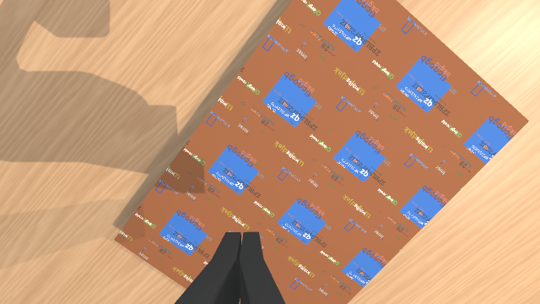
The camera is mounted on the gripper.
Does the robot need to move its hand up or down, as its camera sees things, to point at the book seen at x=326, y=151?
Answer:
Up
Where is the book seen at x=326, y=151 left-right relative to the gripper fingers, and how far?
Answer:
4.2 centimeters to the right
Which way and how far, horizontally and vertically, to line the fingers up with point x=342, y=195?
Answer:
5.2 centimeters to the right, 0.1 centimeters up
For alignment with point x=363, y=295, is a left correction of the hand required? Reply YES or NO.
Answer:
NO
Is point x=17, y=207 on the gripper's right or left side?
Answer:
Left
